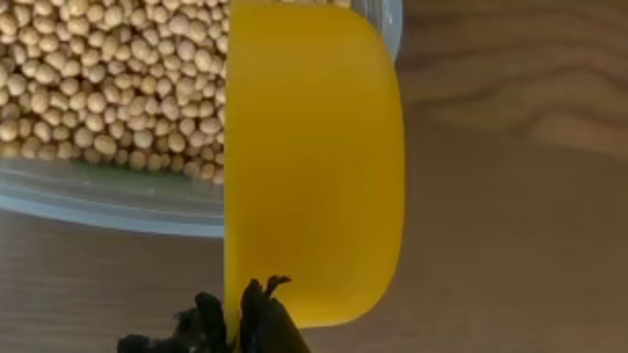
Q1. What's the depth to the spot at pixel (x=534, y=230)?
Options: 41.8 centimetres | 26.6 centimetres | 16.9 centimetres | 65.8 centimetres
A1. 41.8 centimetres

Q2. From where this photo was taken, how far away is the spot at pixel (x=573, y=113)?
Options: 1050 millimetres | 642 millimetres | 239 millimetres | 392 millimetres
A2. 392 millimetres

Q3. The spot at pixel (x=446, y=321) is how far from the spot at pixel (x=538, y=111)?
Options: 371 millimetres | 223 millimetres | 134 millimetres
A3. 134 millimetres

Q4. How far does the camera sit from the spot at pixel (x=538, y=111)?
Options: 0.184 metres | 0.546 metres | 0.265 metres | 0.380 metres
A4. 0.380 metres

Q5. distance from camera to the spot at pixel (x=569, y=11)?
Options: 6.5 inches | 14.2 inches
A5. 14.2 inches

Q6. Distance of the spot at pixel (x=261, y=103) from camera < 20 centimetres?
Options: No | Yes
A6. Yes

